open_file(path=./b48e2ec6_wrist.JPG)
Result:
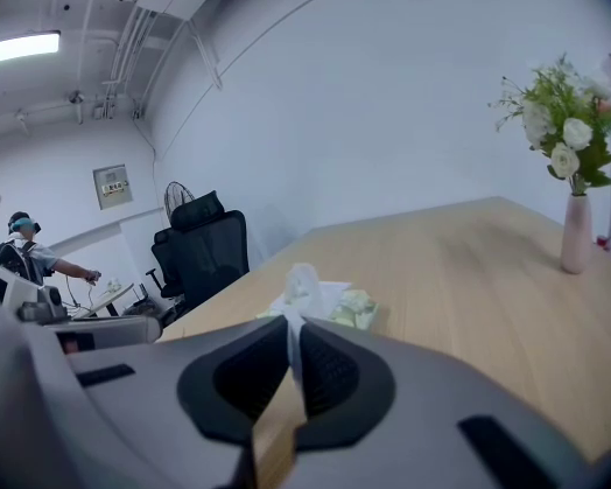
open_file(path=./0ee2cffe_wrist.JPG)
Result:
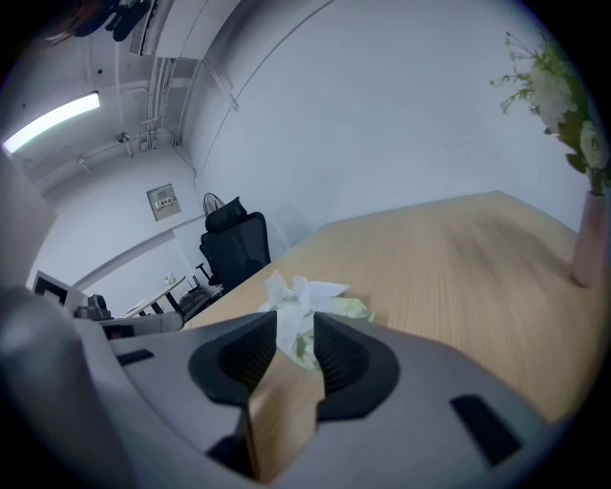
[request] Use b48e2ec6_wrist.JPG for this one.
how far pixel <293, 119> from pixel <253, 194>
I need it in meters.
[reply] 0.60m
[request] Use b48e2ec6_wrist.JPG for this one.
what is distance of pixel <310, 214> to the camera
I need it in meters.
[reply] 1.08m
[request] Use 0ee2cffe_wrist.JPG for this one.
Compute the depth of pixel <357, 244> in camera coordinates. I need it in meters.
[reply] 0.46m
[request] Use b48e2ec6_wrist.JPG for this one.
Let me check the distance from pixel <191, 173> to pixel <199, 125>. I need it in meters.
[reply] 0.51m
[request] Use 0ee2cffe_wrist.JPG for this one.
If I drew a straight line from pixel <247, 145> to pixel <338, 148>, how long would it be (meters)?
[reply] 0.87m
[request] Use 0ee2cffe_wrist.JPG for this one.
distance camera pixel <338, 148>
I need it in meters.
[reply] 0.72m
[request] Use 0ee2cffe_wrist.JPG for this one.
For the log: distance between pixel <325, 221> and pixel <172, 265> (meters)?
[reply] 2.56m
